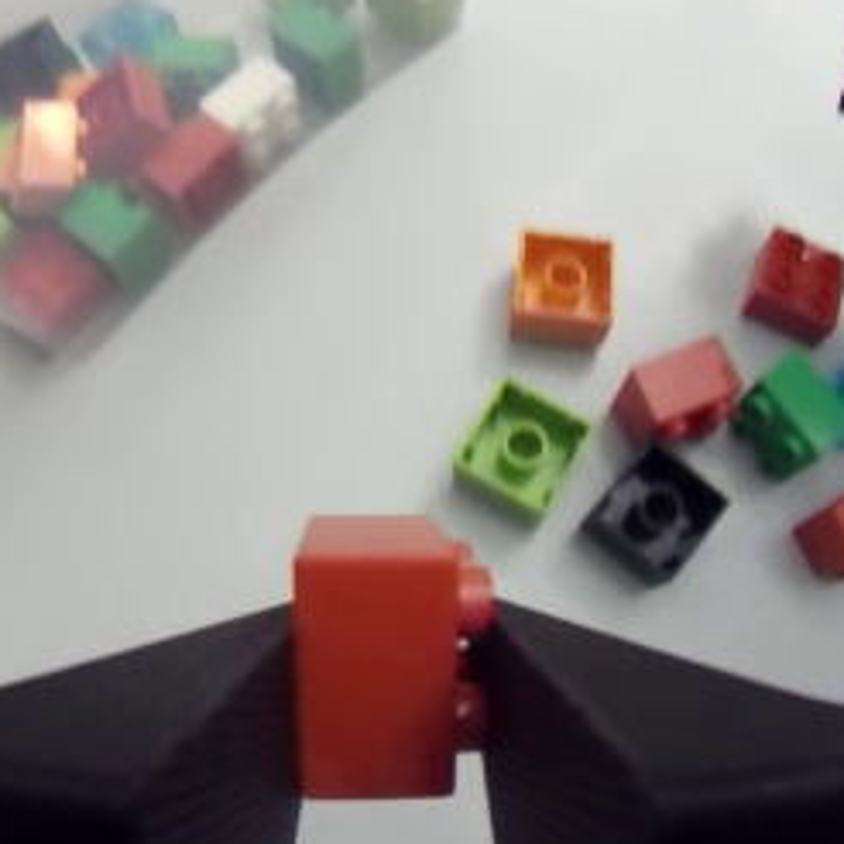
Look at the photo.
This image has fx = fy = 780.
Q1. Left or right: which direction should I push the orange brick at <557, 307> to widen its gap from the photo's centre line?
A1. right

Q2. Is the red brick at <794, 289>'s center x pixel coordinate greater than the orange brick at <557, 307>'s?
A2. yes

